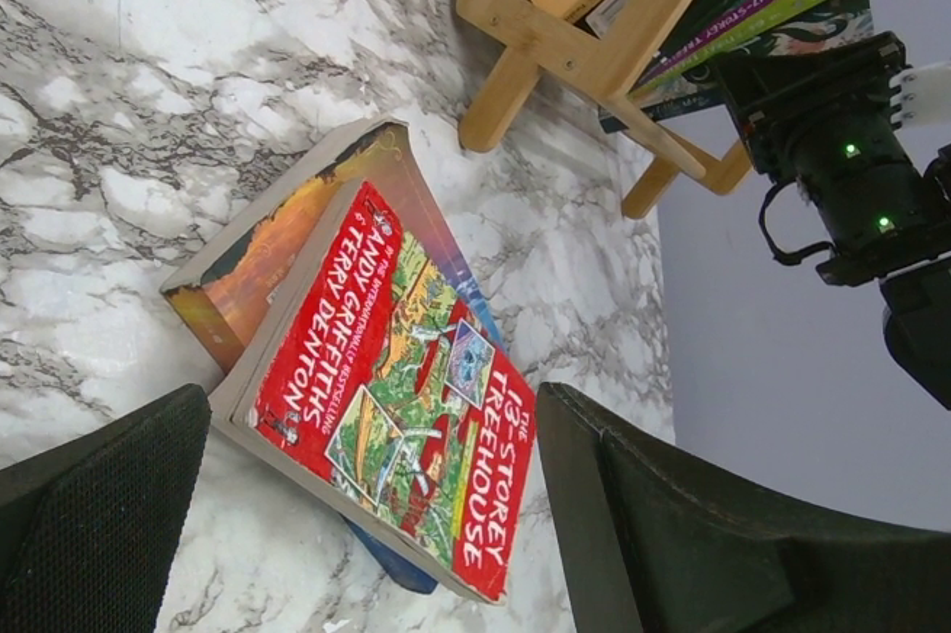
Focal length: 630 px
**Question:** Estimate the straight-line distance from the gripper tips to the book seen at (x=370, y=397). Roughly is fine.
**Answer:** 13 cm

